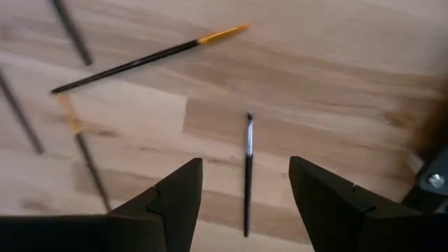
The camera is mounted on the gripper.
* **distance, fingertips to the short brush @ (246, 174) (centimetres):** 9.3
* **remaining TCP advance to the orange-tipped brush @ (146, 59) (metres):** 0.072
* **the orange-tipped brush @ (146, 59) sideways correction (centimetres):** 7.0 to the left
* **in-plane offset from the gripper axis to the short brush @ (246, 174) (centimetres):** 0.5 to the right, then 5.4 down
